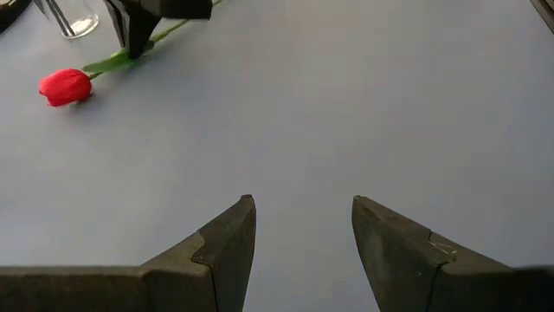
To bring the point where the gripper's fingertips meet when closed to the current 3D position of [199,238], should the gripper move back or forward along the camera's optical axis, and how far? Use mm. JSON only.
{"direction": "back", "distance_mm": 39}

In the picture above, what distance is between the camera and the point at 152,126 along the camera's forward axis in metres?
0.272

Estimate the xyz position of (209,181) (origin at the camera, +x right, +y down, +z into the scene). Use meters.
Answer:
(-0.057, 0.019, 0.226)

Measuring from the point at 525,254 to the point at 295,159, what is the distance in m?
0.155

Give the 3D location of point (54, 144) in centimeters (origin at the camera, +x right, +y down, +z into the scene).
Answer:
(-22.9, -1.4, 28.1)

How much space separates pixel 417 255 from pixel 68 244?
24.8 cm

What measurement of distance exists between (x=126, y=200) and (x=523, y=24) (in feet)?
1.331

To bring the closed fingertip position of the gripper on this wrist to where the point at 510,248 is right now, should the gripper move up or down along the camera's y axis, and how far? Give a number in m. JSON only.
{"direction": "down", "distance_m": 0.034}

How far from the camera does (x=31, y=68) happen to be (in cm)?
37.0

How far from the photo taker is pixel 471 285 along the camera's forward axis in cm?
4.9

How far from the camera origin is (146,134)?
0.267 metres

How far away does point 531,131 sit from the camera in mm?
208

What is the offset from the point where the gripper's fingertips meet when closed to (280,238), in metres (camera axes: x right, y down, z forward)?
(-0.010, 0.035, 0.081)

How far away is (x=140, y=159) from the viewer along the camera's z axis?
0.822ft

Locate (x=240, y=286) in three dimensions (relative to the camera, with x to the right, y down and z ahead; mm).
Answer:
(-11, 37, 81)

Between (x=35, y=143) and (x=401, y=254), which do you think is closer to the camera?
(x=401, y=254)

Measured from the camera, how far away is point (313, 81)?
0.273 metres

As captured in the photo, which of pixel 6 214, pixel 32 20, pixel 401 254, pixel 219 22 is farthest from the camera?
pixel 32 20

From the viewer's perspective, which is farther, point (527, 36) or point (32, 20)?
point (32, 20)

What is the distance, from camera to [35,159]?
27.3cm

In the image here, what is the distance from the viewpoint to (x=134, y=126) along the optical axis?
0.908ft

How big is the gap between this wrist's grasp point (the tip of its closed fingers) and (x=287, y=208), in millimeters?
94

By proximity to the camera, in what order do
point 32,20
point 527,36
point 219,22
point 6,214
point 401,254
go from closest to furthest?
point 401,254, point 6,214, point 527,36, point 219,22, point 32,20

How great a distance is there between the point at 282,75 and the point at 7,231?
275mm

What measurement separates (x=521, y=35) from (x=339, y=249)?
27.5cm

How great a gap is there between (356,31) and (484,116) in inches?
6.23
